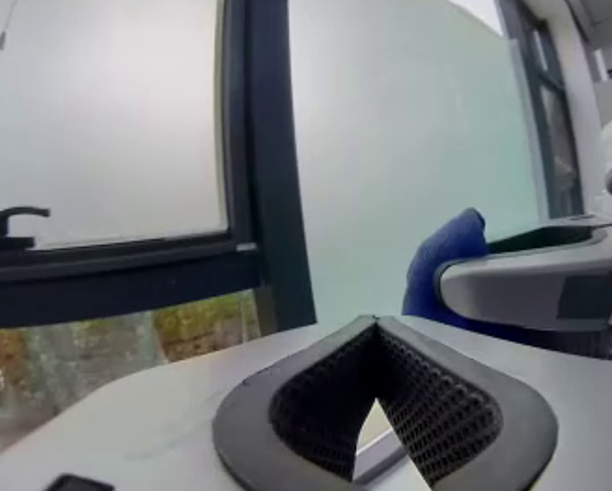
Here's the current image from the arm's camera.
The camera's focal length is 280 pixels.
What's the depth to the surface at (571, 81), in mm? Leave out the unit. 1225
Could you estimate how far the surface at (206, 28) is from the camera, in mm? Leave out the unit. 474
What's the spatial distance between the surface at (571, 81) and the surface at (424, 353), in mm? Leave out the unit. 2486
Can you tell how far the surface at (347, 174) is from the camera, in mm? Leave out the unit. 610
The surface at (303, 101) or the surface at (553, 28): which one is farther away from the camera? surface at (553, 28)
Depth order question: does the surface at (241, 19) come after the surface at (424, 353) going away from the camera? yep
